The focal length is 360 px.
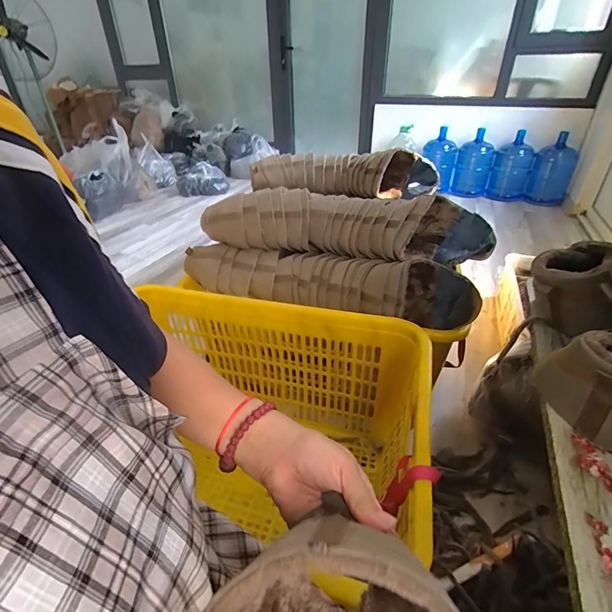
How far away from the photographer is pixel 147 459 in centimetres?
17.4

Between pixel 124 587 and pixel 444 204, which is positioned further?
pixel 444 204

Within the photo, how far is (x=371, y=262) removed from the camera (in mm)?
891

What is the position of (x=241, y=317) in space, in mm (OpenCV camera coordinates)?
(-155, 27, 859)

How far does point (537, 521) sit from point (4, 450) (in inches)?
38.84

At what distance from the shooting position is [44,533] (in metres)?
0.125

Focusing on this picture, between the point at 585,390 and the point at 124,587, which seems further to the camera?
the point at 585,390

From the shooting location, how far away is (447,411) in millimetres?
1116

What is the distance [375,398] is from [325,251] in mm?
417

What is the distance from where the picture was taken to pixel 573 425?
407 mm

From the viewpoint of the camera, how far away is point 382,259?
2.895 feet

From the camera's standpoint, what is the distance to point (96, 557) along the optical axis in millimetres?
137

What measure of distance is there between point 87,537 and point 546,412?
46.8 cm

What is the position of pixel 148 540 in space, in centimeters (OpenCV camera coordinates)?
(-7.2, 10.7, 16.3)

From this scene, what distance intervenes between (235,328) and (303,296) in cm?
19.7

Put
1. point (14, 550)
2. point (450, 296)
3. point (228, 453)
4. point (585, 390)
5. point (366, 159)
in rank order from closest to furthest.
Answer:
point (14, 550) < point (228, 453) < point (585, 390) < point (450, 296) < point (366, 159)

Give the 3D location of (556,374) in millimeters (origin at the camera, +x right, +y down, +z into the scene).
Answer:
(293, 80, 418)

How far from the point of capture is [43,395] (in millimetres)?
138

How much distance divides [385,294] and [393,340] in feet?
0.372

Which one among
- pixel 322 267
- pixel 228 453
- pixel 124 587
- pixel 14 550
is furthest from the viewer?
pixel 322 267

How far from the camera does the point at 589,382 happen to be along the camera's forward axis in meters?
0.373

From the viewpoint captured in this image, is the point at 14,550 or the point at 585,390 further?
the point at 585,390

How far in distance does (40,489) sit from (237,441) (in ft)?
0.636
